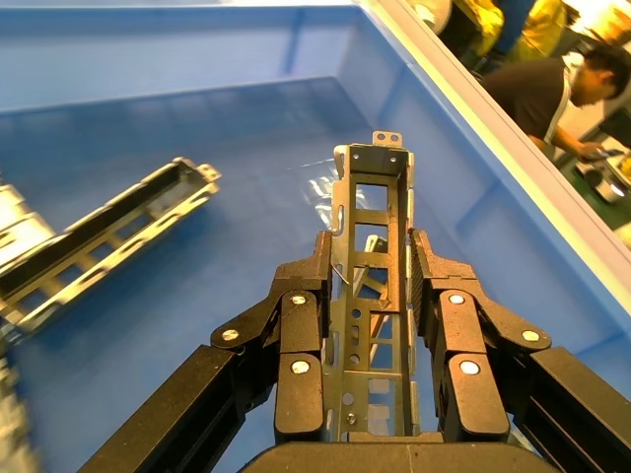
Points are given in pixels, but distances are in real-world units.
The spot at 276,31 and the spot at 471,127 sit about 17cm from each other.
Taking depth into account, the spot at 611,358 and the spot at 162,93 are 36cm apart.
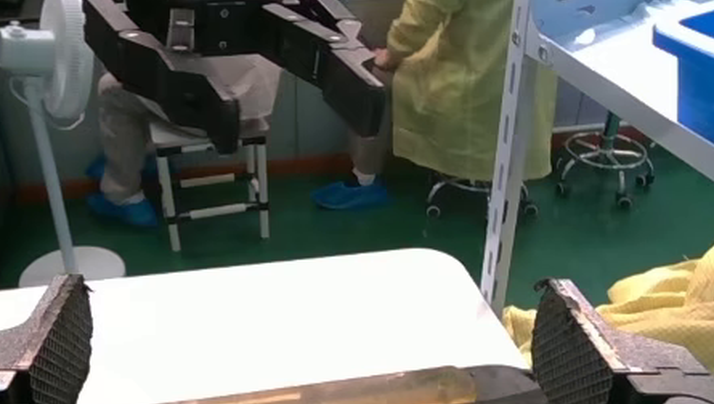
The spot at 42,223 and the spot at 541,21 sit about 220cm from each other.
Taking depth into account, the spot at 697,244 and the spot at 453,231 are 82cm apart.
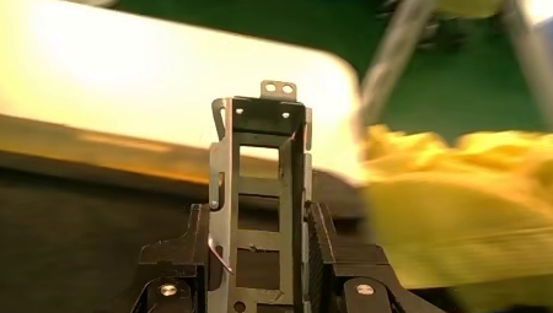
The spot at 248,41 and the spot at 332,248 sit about 60cm from each other.
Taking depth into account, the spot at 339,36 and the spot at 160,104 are 168cm apart.
